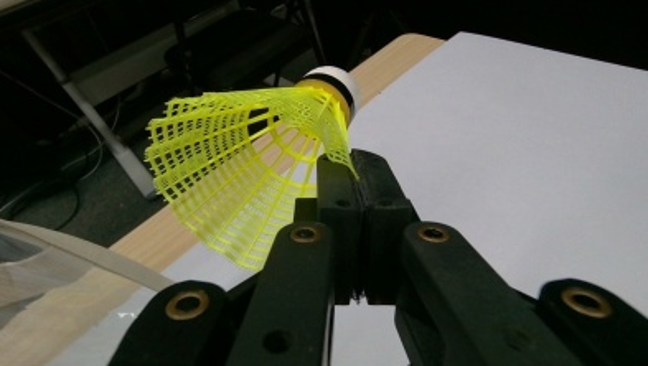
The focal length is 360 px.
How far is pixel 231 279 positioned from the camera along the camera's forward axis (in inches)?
12.91

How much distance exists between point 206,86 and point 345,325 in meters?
0.983

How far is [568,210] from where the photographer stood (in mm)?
315

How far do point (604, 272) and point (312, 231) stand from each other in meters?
0.303

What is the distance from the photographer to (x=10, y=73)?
52.07 inches

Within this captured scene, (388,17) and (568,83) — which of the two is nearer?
(568,83)

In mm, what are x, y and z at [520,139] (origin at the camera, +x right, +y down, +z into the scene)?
(210, -47, 380)

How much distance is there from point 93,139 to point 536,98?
1881 mm

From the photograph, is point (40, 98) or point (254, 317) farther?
point (40, 98)

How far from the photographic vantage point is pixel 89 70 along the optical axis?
53.35 inches

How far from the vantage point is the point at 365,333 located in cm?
27.6

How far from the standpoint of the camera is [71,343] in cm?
31.3

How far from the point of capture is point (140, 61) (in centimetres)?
143.7

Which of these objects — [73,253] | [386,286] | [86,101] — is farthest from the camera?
[86,101]

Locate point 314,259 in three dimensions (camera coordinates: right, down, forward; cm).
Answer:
(-0.2, 1.4, 6.7)

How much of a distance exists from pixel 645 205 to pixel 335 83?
0.333 metres

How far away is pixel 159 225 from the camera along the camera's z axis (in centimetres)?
41.5

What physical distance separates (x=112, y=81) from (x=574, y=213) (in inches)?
62.34

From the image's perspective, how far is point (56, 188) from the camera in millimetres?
1516

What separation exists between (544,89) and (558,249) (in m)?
0.226

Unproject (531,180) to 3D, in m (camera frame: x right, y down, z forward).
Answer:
(0.200, -0.002, 0.343)

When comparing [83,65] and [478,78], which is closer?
[478,78]

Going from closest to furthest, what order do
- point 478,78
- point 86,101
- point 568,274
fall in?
point 568,274, point 478,78, point 86,101
